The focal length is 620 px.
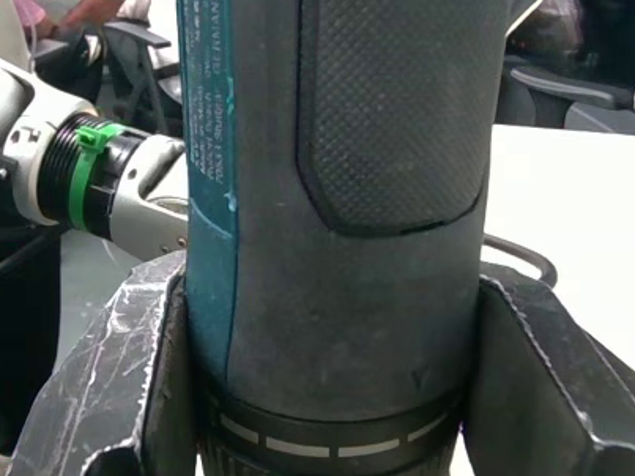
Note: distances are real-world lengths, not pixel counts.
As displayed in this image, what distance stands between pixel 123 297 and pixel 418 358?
1.44 inches

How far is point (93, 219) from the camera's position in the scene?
264 mm

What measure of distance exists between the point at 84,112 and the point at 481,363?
249mm

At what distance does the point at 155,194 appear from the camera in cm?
25.4

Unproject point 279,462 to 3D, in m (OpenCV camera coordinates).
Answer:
(-0.004, 0.027, 0.077)

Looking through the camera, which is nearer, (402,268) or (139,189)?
(402,268)

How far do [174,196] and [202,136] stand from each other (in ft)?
0.635

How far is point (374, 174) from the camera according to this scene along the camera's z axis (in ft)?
0.204

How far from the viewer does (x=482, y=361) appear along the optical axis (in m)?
0.080

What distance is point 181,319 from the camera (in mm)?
76

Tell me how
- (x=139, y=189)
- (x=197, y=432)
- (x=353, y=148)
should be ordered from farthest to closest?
(x=139, y=189)
(x=197, y=432)
(x=353, y=148)

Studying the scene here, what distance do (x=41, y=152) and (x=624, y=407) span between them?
0.254 metres

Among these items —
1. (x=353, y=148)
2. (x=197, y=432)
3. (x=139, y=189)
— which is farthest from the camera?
(x=139, y=189)

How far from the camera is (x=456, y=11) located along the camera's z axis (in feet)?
0.197

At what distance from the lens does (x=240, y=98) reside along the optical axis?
0.201ft

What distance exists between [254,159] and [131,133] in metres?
0.234

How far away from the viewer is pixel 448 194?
66mm

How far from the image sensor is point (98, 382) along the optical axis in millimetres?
63

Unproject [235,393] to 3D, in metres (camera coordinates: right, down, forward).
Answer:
(-0.010, 0.018, 0.074)

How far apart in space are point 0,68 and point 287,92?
0.879 ft

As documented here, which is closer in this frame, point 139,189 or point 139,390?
point 139,390

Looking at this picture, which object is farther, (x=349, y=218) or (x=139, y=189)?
(x=139, y=189)

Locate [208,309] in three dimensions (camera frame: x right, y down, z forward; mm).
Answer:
(-13, 8, 73)
